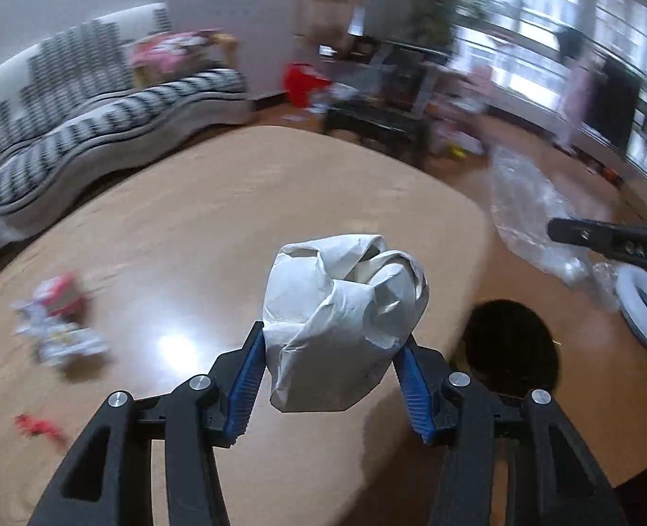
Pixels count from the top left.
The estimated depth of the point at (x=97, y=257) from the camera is 29.0 cm.
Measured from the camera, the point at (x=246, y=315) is 25.1 cm away.
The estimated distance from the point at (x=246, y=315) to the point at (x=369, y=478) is 17.1 cm.
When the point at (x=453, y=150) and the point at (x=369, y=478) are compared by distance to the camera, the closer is the point at (x=369, y=478).
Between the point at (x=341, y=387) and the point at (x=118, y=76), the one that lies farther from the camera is the point at (x=118, y=76).
